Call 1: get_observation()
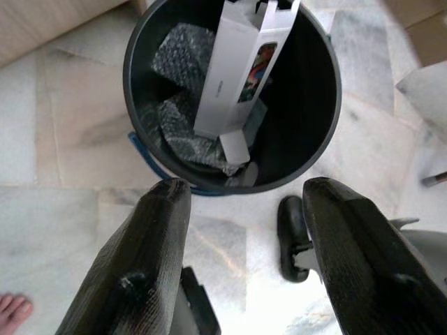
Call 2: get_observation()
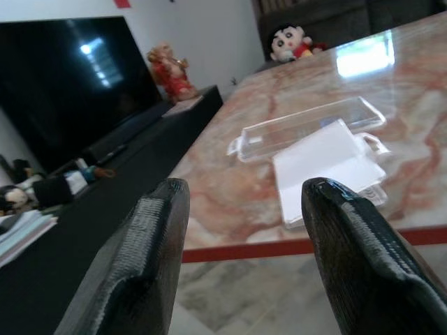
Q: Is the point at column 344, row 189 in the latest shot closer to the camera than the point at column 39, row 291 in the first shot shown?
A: yes
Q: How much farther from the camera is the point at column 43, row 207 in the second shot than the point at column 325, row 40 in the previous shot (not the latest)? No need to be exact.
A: 495 mm
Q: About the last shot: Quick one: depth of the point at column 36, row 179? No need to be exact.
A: 896 mm
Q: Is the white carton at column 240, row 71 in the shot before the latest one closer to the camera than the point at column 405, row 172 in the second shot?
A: no
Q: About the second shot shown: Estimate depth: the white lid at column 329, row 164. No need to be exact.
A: 276 mm
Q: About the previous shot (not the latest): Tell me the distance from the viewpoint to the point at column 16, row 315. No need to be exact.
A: 537 mm
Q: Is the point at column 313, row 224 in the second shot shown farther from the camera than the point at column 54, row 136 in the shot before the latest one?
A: no
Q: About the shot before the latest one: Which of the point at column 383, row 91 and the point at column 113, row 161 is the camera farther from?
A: the point at column 383, row 91
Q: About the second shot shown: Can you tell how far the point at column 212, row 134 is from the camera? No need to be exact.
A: 583 mm
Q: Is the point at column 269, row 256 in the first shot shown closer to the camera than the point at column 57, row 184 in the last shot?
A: yes
